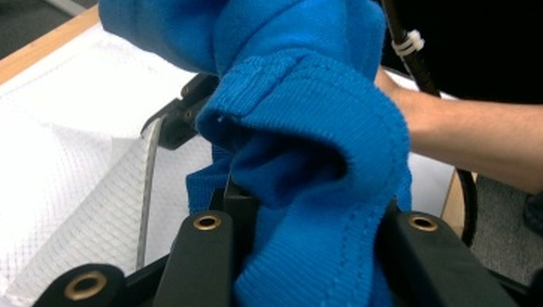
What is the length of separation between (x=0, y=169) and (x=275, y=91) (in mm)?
355

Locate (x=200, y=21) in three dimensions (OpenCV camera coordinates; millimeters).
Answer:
(-22, -40, 98)

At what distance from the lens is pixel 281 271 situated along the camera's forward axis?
0.202 feet

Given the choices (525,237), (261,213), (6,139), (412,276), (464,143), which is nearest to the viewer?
(412,276)

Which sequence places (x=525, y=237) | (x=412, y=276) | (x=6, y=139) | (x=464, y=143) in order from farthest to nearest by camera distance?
1. (x=525, y=237)
2. (x=6, y=139)
3. (x=464, y=143)
4. (x=412, y=276)

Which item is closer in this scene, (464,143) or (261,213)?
(261,213)

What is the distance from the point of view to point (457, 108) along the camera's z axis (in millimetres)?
200

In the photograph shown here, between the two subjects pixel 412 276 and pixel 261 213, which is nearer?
pixel 412 276

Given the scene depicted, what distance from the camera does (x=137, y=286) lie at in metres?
0.067

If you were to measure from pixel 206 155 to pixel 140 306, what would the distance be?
274mm

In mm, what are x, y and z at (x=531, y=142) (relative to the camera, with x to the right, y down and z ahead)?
(162, -7, 204)

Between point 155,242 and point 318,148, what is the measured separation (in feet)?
0.827

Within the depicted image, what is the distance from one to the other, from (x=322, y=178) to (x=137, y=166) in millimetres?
168

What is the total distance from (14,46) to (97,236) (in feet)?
5.065

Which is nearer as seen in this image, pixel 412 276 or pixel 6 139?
pixel 412 276

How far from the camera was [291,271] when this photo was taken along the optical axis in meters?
0.061

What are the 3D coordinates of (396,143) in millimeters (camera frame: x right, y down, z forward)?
(27, -2, 71)

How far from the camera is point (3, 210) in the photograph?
0.940ft

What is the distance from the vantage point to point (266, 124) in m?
0.071

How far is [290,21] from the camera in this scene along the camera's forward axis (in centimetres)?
8.0

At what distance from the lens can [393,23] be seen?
0.588 feet

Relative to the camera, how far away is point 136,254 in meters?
0.208

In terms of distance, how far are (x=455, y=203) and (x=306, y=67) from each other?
1.111ft
